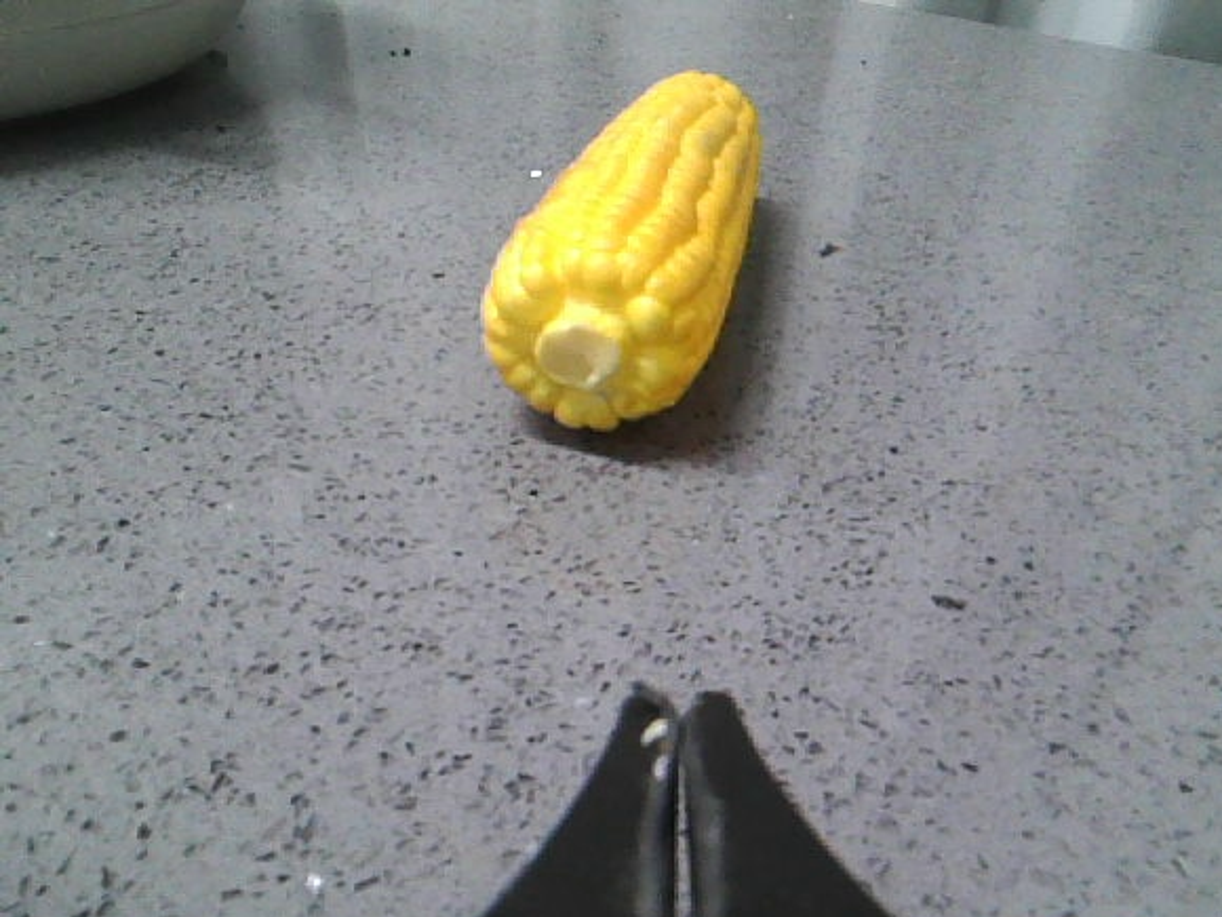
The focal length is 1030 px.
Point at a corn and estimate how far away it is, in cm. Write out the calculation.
Pixel: (626, 241)
Edge pixels: (546, 192), (731, 305)
Size in the image = √((731 − 546)² + (305 − 192)²) = 217 px
Physical size ≈ 4.8 cm
Depth = focal length × physical size / size in the image = 1030 × 4.8 / 217 = 22.8 cm
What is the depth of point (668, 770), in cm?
8.8
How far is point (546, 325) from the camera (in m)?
0.206
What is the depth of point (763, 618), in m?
0.190
